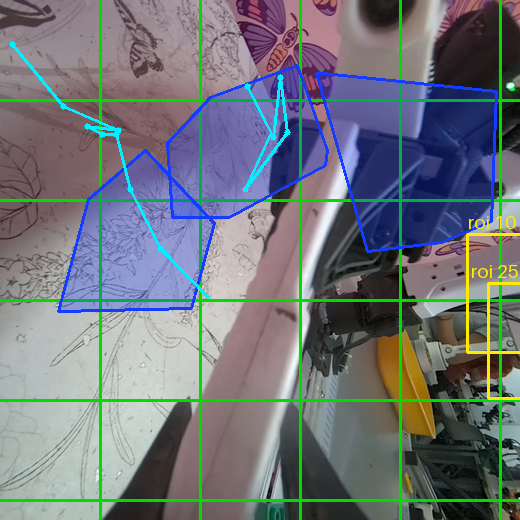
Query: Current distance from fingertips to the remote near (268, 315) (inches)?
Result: ~1.6 in
